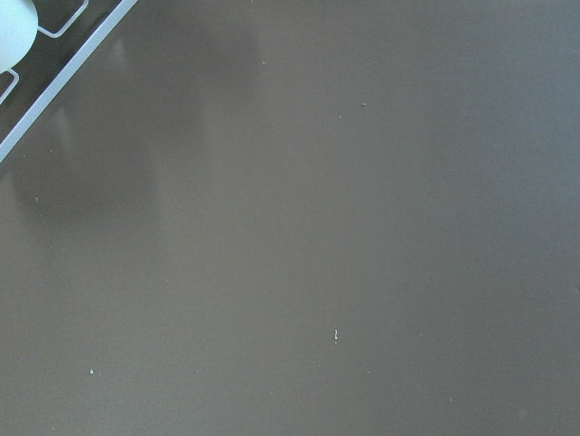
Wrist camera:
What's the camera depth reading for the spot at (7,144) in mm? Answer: 369 millimeters.
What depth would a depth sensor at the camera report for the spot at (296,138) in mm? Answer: 368 millimeters.
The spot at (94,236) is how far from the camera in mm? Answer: 372 millimeters.
